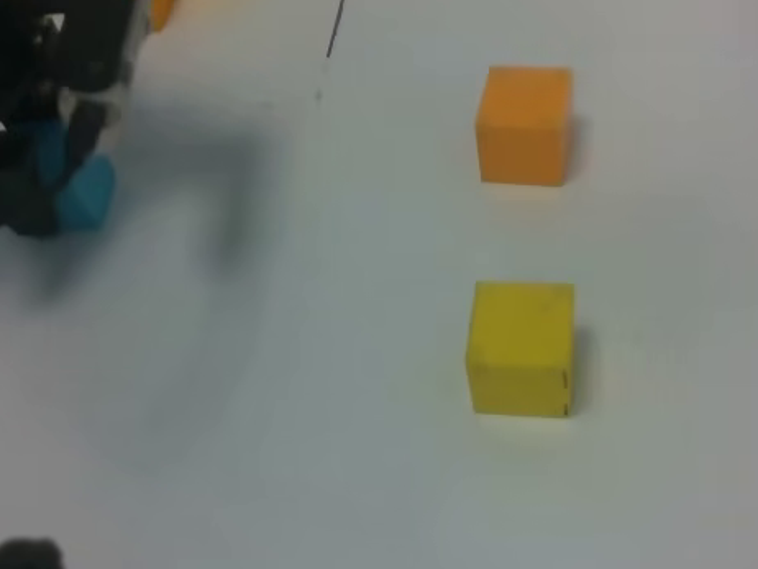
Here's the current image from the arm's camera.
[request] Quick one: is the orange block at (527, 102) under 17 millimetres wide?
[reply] no
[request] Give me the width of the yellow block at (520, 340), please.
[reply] The width across the yellow block at (520, 340) works out to 39 millimetres.
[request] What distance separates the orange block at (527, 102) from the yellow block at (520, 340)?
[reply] The yellow block at (520, 340) lies at a distance from the orange block at (527, 102) of about 135 millimetres.
